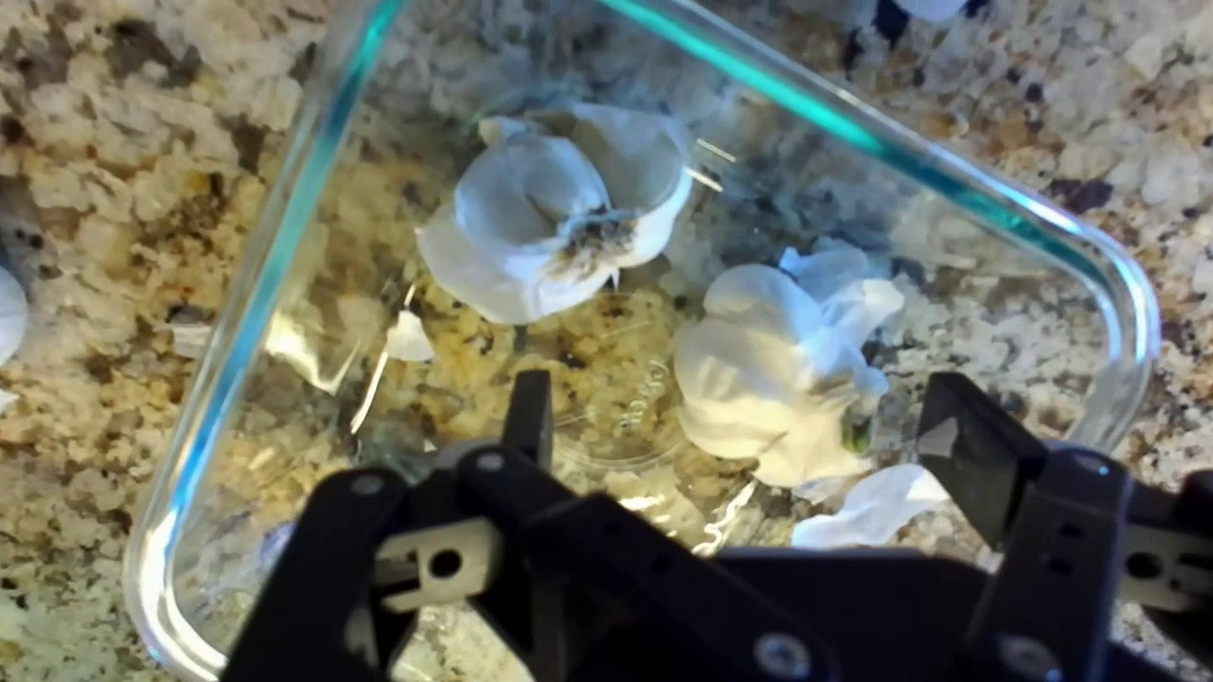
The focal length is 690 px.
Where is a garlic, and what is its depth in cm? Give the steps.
Pixel: (557, 216)
Opposite edges: (494, 322), (616, 108)
Size in pixels = √((616 − 494)² + (322 − 108)²) = 246 px
Physical size ≈ 5.7 cm
Depth = focal length × physical size ÷ size in pixels = 690 × 5.7 ÷ 246 = 16.0 cm
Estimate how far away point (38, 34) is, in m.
0.167
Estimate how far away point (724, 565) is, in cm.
9.5
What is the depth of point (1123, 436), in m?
0.203
